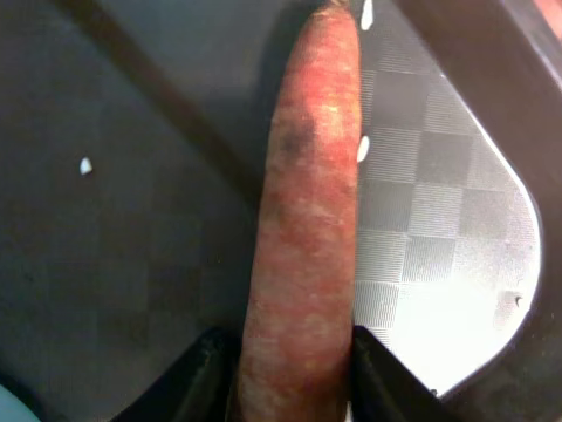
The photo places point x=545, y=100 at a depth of 7.9 cm.
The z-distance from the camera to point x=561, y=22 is 8.7 cm.
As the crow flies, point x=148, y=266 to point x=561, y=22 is 11.4 cm.
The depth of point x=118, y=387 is 9.8 cm.
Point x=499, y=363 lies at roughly 9.7 cm from the camera.
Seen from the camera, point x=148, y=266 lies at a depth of 9.3 cm.
